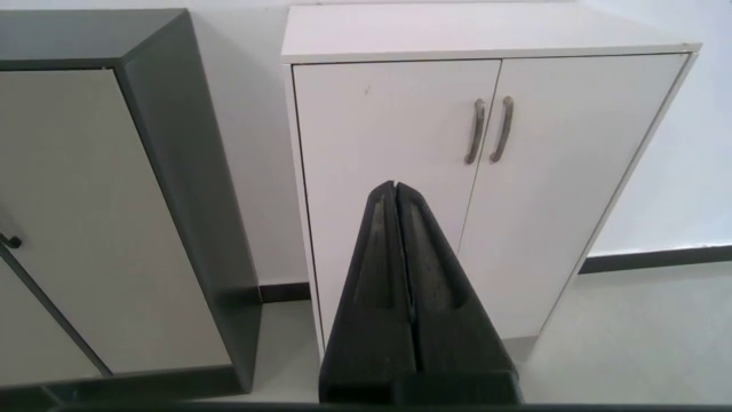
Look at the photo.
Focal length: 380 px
Operator: Which has the lower depth value, the point at column 673, row 353 or the point at column 46, row 34?
Robot: the point at column 46, row 34
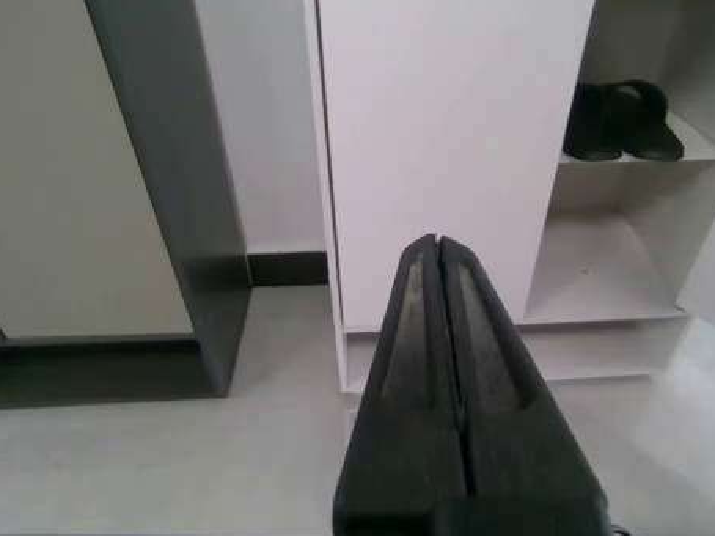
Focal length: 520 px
Operator: Which has the lower depth value, the point at column 29, row 272 or the point at column 344, row 54?
Robot: the point at column 344, row 54
